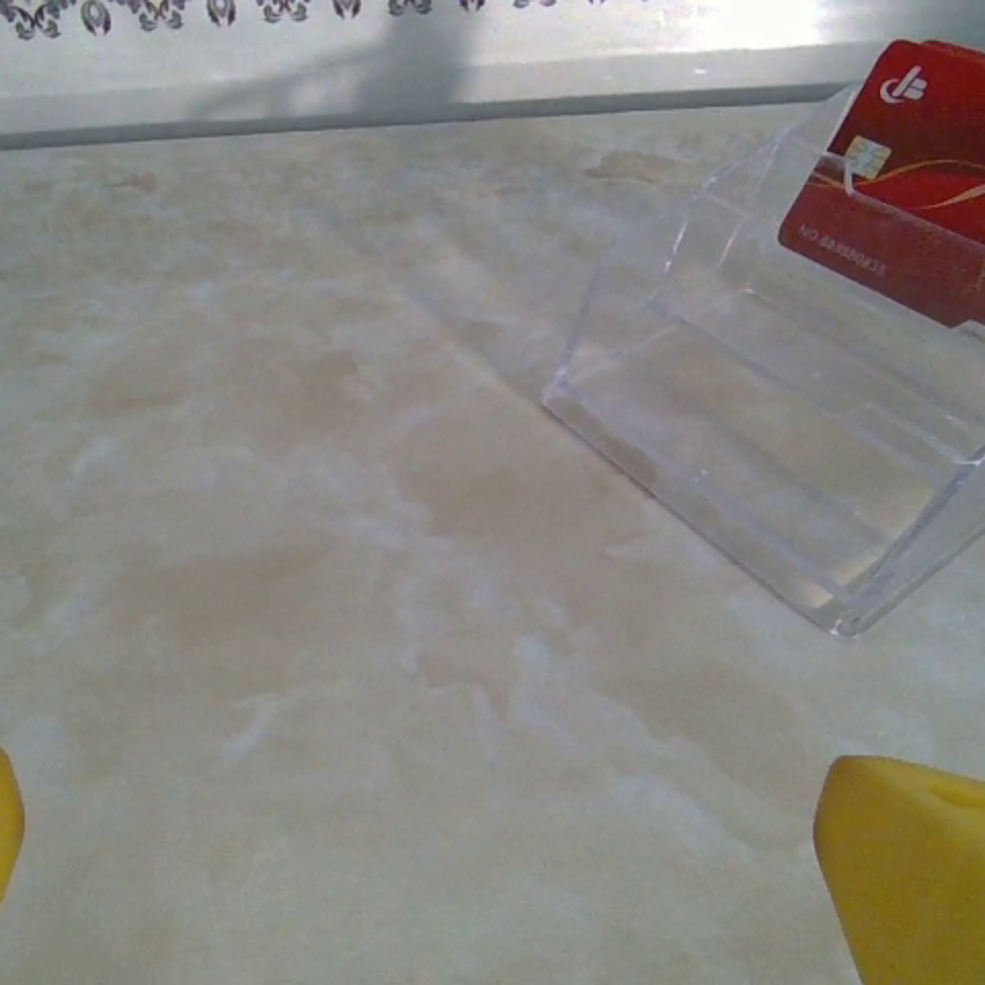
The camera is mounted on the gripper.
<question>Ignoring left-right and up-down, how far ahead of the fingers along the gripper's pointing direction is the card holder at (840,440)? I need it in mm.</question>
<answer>142 millimetres.</answer>
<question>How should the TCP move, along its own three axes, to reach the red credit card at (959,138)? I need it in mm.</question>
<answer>Right by 134 millimetres, up by 66 millimetres, forward by 148 millimetres.</answer>
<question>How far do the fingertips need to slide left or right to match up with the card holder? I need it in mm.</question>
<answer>Right by 119 millimetres.</answer>
